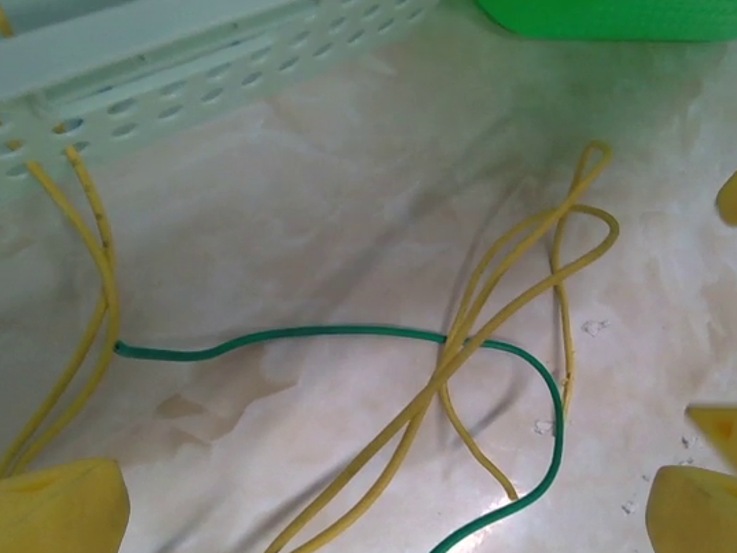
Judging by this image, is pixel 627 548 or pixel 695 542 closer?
pixel 695 542

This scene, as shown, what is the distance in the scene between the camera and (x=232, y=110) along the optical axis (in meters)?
0.202

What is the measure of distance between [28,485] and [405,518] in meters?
0.139

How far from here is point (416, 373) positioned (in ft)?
0.668

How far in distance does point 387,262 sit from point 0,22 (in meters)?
0.150

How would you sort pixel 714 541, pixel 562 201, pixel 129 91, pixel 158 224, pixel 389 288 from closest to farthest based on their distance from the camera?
pixel 714 541 < pixel 129 91 < pixel 158 224 < pixel 389 288 < pixel 562 201

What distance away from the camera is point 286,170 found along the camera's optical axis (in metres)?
0.204

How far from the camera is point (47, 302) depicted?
0.551 ft

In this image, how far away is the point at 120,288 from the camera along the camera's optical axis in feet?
0.577

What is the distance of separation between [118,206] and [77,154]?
0.079 ft

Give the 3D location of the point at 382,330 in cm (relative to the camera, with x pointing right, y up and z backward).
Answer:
(0.5, -2.0, -20.2)

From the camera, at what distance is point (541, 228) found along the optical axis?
0.239 metres

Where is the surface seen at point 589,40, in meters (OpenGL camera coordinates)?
(0.113, 0.121, -0.275)

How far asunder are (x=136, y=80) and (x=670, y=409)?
0.818ft

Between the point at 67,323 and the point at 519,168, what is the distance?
7.42 inches

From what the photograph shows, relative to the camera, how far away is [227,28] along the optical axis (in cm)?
14.0

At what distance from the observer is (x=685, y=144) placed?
0.935 feet

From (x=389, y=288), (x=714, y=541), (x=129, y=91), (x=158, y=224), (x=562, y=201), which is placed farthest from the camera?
(x=562, y=201)

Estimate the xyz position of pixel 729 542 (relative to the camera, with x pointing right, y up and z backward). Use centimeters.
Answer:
(5.0, -3.7, -7.1)

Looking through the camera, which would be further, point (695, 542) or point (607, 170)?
point (607, 170)

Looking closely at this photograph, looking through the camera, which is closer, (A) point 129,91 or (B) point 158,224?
(A) point 129,91

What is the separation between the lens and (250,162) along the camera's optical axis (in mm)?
200

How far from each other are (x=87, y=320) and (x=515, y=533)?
0.562 ft
